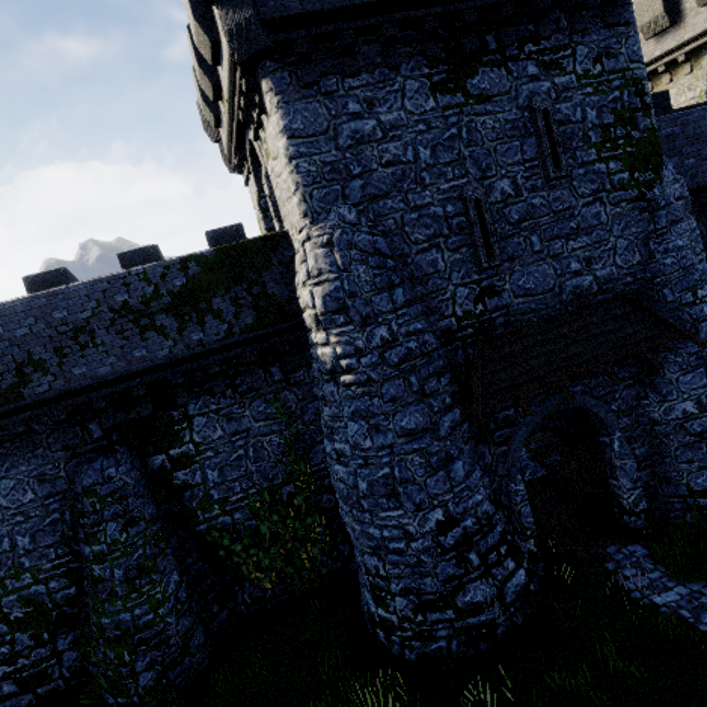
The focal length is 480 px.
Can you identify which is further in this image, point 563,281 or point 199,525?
point 199,525

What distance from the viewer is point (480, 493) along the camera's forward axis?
1159cm

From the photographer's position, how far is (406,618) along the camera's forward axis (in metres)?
11.6

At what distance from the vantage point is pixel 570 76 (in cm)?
1175

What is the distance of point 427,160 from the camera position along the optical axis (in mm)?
11055

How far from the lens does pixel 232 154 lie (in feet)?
55.5

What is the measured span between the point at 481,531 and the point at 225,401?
735 cm

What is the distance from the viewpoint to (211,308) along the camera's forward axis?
1269 centimetres

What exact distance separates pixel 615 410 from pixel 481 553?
5356mm

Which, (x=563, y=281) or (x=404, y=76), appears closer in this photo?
(x=404, y=76)

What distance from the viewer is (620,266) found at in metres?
12.8

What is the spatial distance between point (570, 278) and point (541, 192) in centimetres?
230

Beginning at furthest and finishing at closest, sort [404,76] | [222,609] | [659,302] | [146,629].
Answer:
1. [222,609]
2. [659,302]
3. [146,629]
4. [404,76]

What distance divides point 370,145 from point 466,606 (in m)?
10.5

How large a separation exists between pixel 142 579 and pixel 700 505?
1438 centimetres

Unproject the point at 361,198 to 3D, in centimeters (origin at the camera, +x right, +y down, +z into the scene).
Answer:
(17, -355, 1075)

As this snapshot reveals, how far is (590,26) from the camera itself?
11735mm

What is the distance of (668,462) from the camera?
13.6m

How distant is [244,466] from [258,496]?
92cm

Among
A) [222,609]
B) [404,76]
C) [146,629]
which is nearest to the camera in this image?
[404,76]

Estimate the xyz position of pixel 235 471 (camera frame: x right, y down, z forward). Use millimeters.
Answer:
(-3364, 3306, 13912)

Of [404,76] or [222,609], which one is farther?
[222,609]

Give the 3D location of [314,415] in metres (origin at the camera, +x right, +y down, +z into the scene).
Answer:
(-1.17, 1.77, 14.31)
